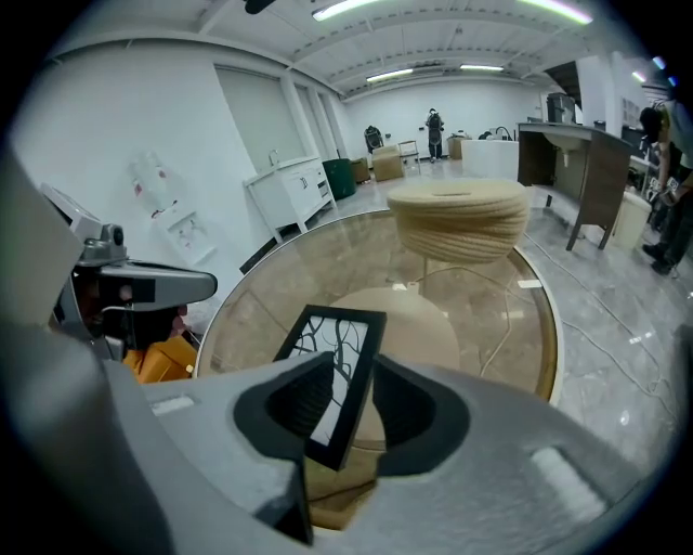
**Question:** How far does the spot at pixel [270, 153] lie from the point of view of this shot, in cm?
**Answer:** 165.2 cm.

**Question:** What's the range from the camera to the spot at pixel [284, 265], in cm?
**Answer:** 48.4 cm.

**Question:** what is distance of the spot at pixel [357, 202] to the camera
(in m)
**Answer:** 2.350 m.

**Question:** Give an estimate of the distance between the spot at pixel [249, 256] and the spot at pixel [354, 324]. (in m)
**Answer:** 1.808 m.

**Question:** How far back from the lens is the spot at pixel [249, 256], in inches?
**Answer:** 63.0 in.

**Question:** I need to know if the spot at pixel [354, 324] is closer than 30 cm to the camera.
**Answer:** Yes.

